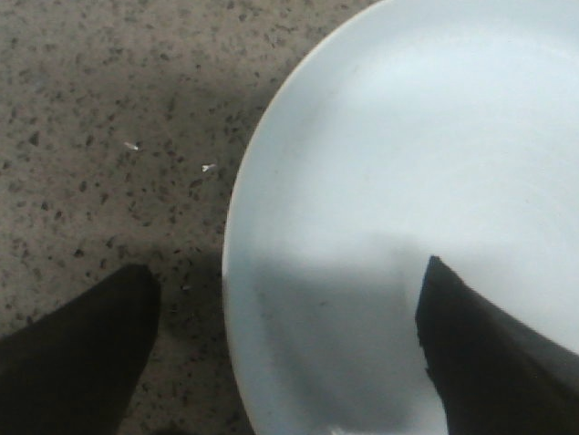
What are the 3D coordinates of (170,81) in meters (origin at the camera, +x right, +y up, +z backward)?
(-0.039, 0.045, -0.147)

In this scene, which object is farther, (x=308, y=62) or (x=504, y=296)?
(x=504, y=296)

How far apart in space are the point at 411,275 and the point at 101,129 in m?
0.110

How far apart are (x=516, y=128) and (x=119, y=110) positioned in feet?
0.447

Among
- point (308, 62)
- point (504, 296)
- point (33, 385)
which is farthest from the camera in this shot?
point (504, 296)

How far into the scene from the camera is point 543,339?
0.080m

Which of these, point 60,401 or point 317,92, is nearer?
point 60,401

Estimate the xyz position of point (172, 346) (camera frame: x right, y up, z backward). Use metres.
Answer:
(-0.035, -0.038, -0.135)

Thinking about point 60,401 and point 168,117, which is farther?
point 168,117

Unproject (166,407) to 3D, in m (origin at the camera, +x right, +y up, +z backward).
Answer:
(-0.036, -0.055, -0.133)

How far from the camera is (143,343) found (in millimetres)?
105

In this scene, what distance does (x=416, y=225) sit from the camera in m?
0.150

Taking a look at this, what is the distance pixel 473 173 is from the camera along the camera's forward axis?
0.155m

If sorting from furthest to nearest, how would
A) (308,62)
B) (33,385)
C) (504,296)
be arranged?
(504,296), (308,62), (33,385)

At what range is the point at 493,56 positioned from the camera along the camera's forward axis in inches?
6.20

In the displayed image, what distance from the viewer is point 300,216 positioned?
0.455 feet

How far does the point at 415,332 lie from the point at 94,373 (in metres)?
0.097

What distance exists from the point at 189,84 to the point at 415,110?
0.254 ft

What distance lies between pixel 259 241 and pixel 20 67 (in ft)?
0.311

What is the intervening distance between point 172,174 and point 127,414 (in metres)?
0.071

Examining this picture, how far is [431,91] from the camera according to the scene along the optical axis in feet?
0.508

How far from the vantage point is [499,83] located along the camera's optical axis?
16.0 cm

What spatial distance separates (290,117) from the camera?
0.129m
